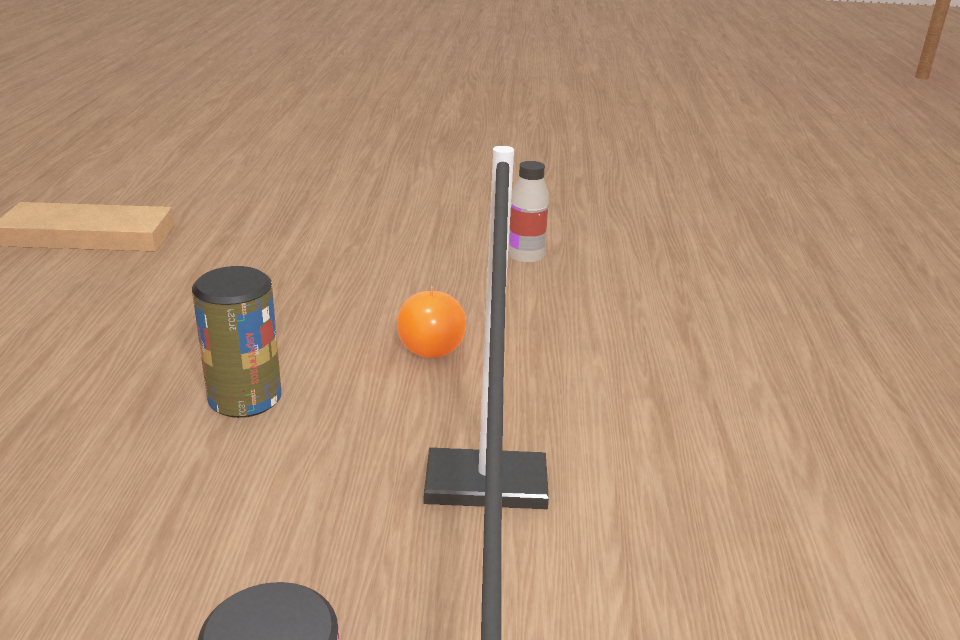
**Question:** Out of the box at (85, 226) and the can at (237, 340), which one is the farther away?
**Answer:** the box

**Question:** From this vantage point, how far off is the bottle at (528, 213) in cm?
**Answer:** 105.7cm

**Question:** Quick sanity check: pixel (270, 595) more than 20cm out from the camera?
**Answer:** yes

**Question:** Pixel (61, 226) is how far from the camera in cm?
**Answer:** 106.8cm

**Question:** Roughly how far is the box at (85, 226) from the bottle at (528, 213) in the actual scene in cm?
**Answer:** 53.2cm

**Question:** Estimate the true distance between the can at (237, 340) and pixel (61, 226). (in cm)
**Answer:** 45.4cm

